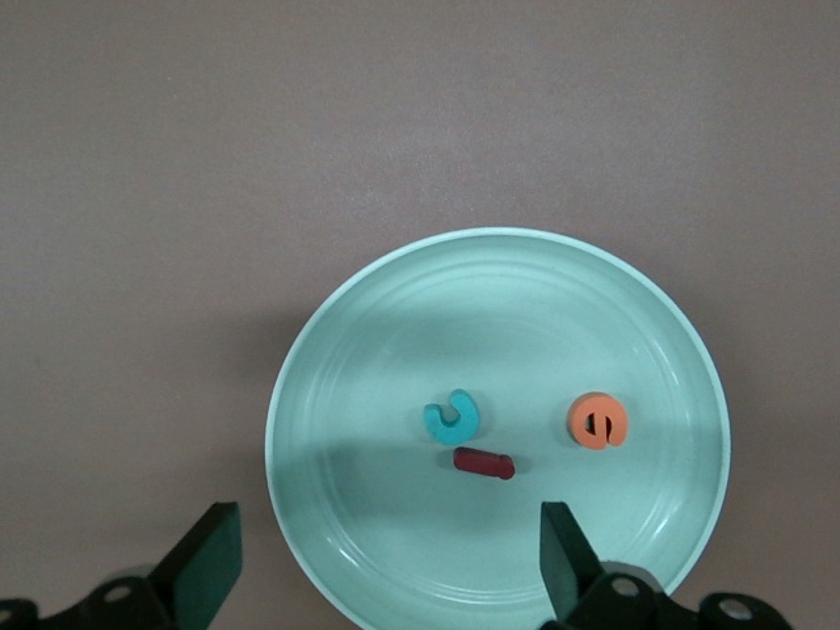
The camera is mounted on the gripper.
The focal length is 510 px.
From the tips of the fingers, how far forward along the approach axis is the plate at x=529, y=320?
7.1 cm.

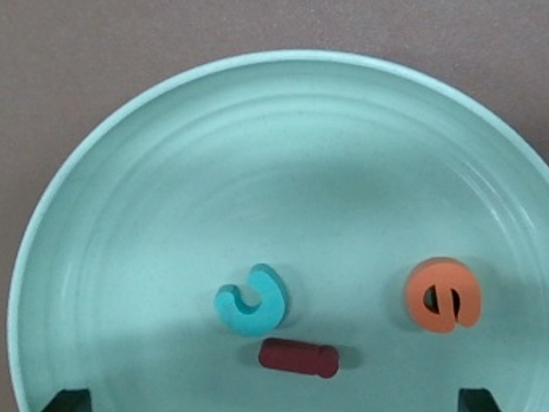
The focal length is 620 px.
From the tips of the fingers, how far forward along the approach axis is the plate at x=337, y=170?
5.5 cm.

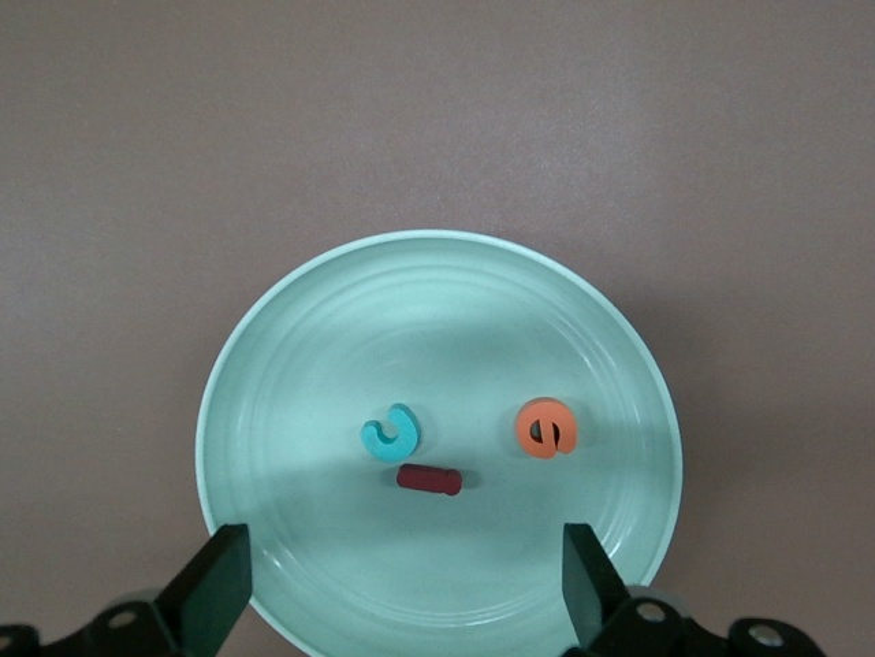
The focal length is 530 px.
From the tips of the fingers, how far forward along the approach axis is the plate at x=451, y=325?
6.8 cm.

